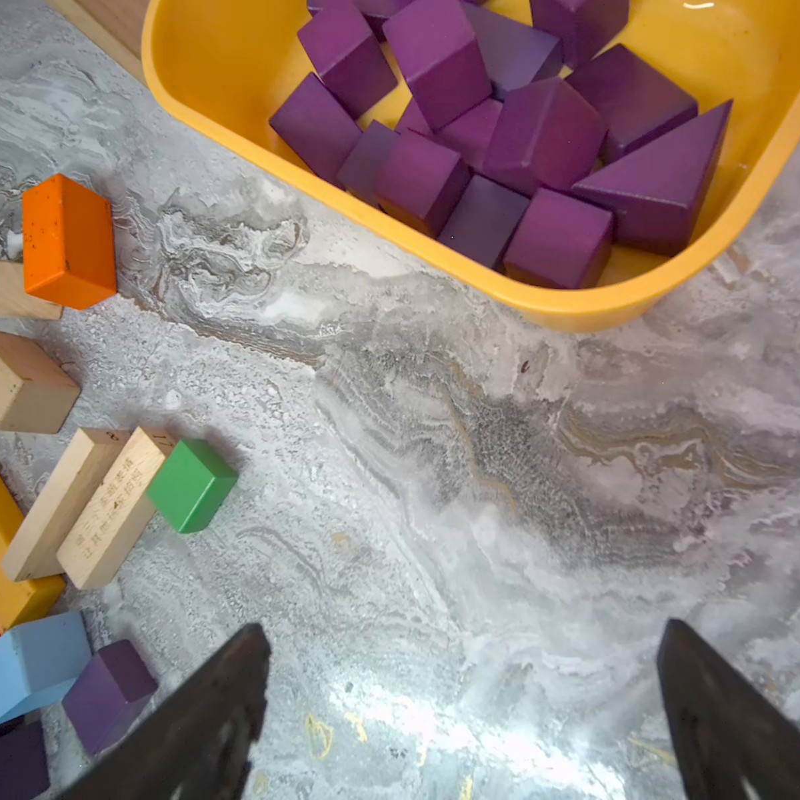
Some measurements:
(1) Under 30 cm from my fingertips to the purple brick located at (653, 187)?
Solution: yes
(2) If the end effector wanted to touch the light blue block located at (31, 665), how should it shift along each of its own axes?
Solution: left: 19.3 cm, down: 10.6 cm, forward: 6.6 cm
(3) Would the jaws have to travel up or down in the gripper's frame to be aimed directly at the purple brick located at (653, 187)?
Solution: up
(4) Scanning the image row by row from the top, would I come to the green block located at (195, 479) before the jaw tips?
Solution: yes
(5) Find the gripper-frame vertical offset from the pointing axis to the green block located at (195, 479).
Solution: down: 3.8 cm
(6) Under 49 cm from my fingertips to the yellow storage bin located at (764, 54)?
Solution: yes
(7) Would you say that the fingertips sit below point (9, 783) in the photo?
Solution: no
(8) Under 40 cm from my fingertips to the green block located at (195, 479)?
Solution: yes
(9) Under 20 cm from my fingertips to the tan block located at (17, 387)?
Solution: no
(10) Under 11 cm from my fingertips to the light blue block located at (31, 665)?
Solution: no
